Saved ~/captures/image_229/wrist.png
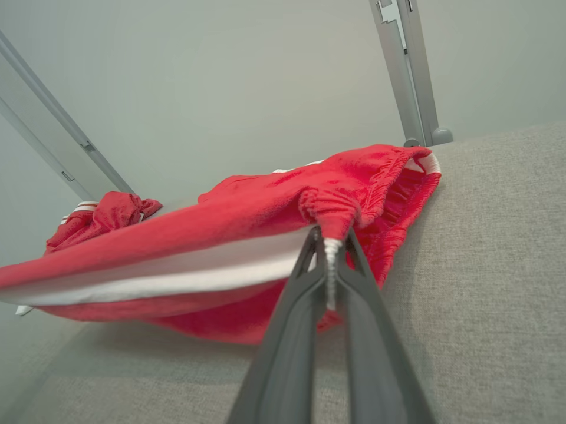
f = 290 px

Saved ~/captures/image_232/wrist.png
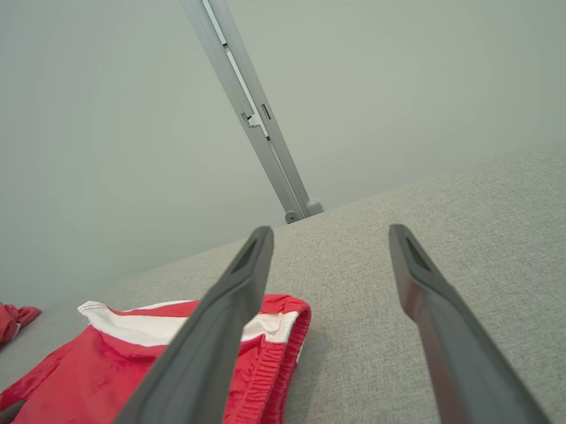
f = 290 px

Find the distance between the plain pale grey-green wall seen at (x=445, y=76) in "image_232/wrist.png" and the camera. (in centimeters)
The plain pale grey-green wall seen at (x=445, y=76) in "image_232/wrist.png" lies at roughly 58.2 cm from the camera.
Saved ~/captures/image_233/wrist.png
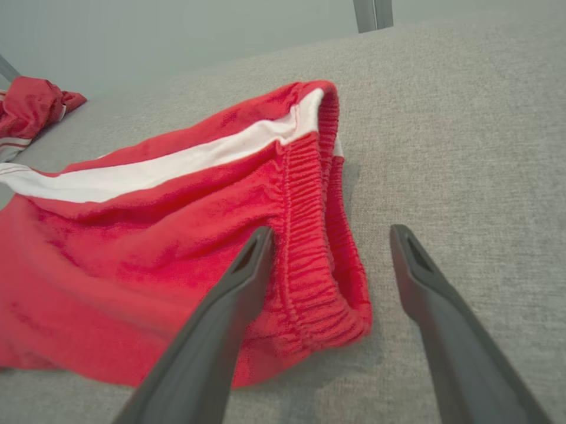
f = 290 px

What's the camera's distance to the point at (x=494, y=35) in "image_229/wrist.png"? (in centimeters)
The point at (x=494, y=35) in "image_229/wrist.png" has a depth from the camera of 43.9 cm.
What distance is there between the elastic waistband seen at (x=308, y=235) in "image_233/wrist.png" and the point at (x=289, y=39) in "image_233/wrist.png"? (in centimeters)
The actual distance between the elastic waistband seen at (x=308, y=235) in "image_233/wrist.png" and the point at (x=289, y=39) in "image_233/wrist.png" is close to 65.1 cm.
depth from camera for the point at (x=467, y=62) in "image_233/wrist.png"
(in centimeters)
The point at (x=467, y=62) in "image_233/wrist.png" has a depth from the camera of 18.6 cm.
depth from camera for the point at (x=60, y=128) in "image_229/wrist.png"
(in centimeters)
The depth of the point at (x=60, y=128) in "image_229/wrist.png" is 98.1 cm.
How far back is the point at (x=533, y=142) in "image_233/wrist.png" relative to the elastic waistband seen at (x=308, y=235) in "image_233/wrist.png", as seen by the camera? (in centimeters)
How much farther the point at (x=533, y=142) in "image_233/wrist.png" is than the elastic waistband seen at (x=308, y=235) in "image_233/wrist.png" from the camera: 2.6 cm.
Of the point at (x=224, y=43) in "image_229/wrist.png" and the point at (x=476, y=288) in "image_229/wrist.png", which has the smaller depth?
Checking the point at (x=224, y=43) in "image_229/wrist.png" against the point at (x=476, y=288) in "image_229/wrist.png", the one with less depth is the point at (x=476, y=288) in "image_229/wrist.png".
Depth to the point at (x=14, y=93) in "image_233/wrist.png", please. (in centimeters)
The z-distance from the camera to the point at (x=14, y=93) in "image_233/wrist.png" is 40.4 cm.
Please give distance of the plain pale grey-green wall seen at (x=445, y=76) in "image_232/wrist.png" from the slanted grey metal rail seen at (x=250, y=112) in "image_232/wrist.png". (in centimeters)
The 3D distance between the plain pale grey-green wall seen at (x=445, y=76) in "image_232/wrist.png" and the slanted grey metal rail seen at (x=250, y=112) in "image_232/wrist.png" comes to 43.4 cm.
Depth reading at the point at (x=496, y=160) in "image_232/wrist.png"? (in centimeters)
The estimated depth of the point at (x=496, y=160) in "image_232/wrist.png" from the camera is 34.8 cm.
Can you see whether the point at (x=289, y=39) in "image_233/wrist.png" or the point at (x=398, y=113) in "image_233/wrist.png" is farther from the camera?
Measured from the camera, the farther of the point at (x=289, y=39) in "image_233/wrist.png" and the point at (x=398, y=113) in "image_233/wrist.png" is the point at (x=289, y=39) in "image_233/wrist.png".
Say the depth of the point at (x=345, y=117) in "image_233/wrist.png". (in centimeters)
The distance between the lens and the point at (x=345, y=117) in "image_233/wrist.png" is 19.3 cm.
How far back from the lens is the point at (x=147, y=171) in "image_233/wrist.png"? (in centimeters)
From where the picture was taken, the point at (x=147, y=171) in "image_233/wrist.png" is about 18.0 cm away.
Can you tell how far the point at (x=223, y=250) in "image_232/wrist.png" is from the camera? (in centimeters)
Seen from the camera, the point at (x=223, y=250) in "image_232/wrist.png" lies at a depth of 44.8 cm.
